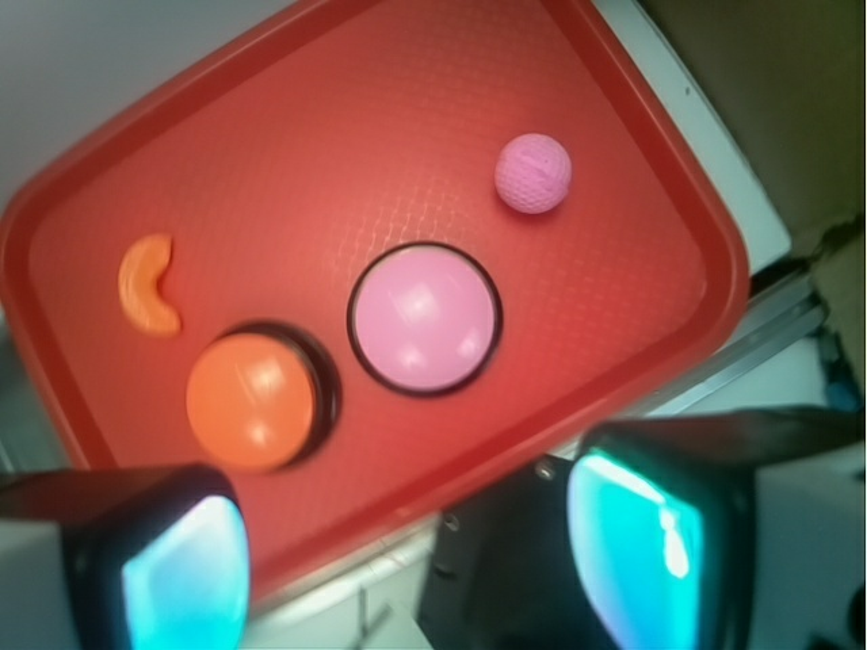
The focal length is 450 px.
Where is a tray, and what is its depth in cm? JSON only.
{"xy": [339, 138], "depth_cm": 27.1}
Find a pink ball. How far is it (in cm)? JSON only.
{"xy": [534, 165], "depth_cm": 22.3}
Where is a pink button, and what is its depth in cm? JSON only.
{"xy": [426, 305], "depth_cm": 23.2}
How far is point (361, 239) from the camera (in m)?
0.268
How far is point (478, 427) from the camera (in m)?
0.261
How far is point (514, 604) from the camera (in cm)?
23.1
